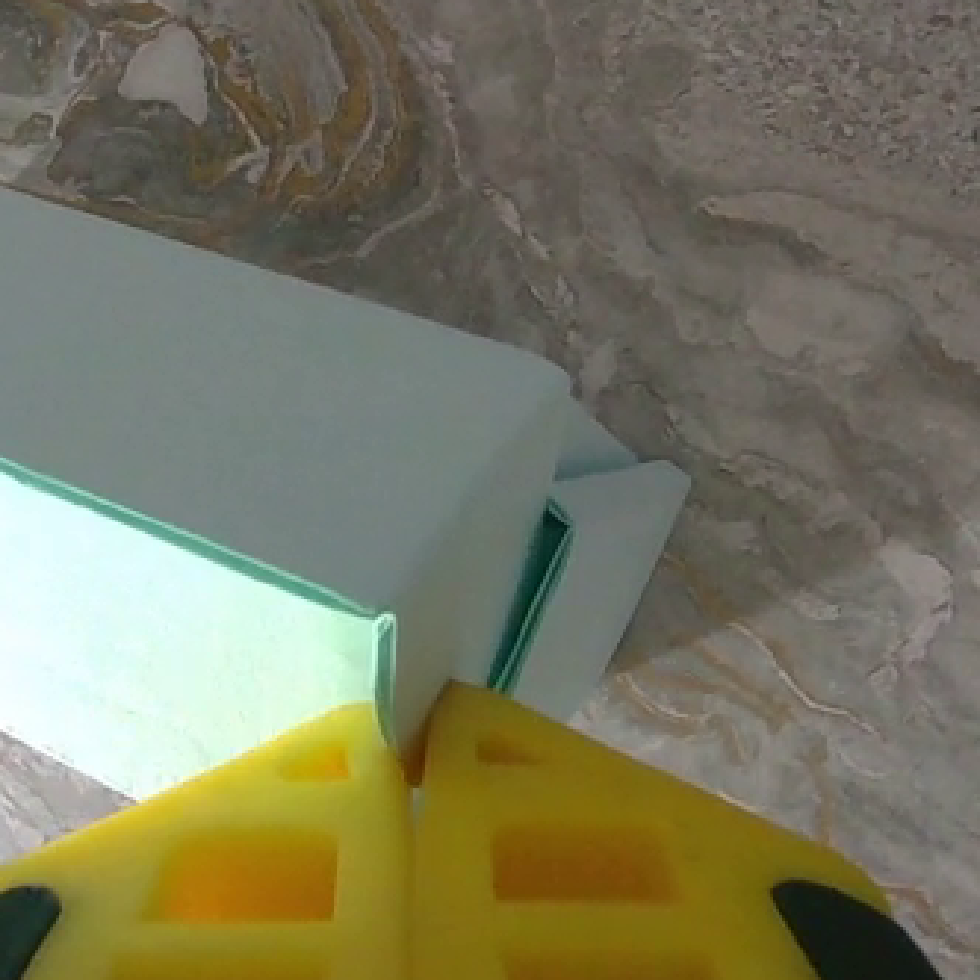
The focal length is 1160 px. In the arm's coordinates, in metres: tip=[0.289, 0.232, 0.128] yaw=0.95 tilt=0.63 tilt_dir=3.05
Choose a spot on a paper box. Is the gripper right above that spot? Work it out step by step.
Paper box: at (149, 497)
Spot straight below the gripper: (626, 590)
Offset right in the image ≈ -0.017 m
Offset up in the image ≈ 0.021 m
Image right, in the arm's axes = (cos(yaw), sin(yaw)) = (cos(0.95), sin(0.95)) = (0.582, 0.813)
Image up, in the arm's axes = (-sin(yaw), cos(yaw)) = (-0.813, 0.582)
Move = offset right × image right + offset up × image up = -0.017 × (0.582, 0.813) + 0.021 × (-0.813, 0.582) = (-0.027, -0.002) m
Goal = tip + move = (0.289, 0.232) + (-0.027, -0.002) = (0.262, 0.230) m
Length of the move = √((-0.027)² + (-0.002)²) = 0.027 m
Lined up (within 0.02 m)? 0.027 ≥ 0.02, so no
